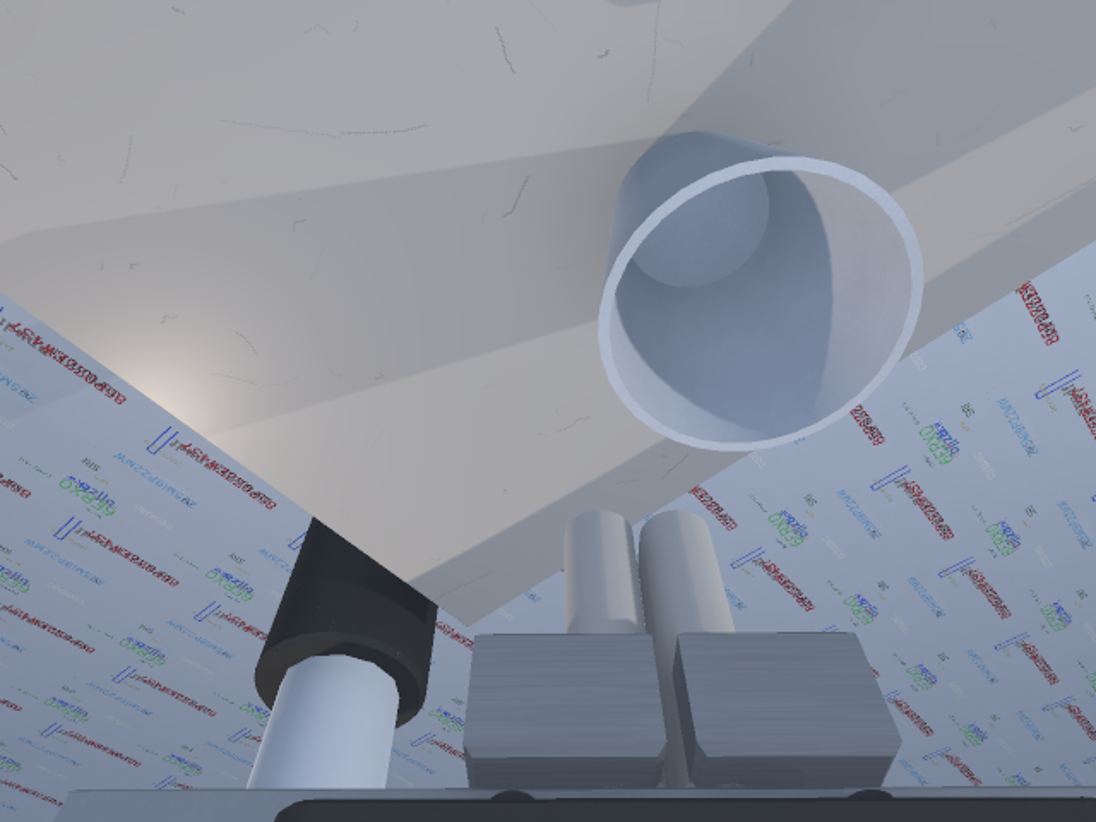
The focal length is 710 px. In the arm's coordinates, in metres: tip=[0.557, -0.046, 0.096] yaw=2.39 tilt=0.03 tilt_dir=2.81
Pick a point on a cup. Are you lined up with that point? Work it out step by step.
Cup: pixel (752, 291)
Going straight down, the gripper lands at: (575, 212)
Gap right in the picture ≈ 0.062 m
Gap up in the picture ≈ -0.024 m
Picture right, in the arm's axes = (cos(yaw), sin(yaw)) = (cos(2.39), sin(2.39)) = (-0.731, 0.683)
Picture up, in the arm's axes = (-sin(yaw), cos(yaw)) = (-0.683, -0.731)
Move = gap right × picture right + gap up × picture up = 0.062 × (-0.731, 0.683) + (-0.024) × (-0.683, -0.731) = (-0.029, 0.060) m
New position = tip + move = (0.557, -0.046) + (-0.029, 0.060) = (0.528, 0.014) m
Distance to move = √((-0.029)² + 0.060²) = 0.067 m
Lined up (within 0.02 m)? 0.067 ≥ 0.02, so no
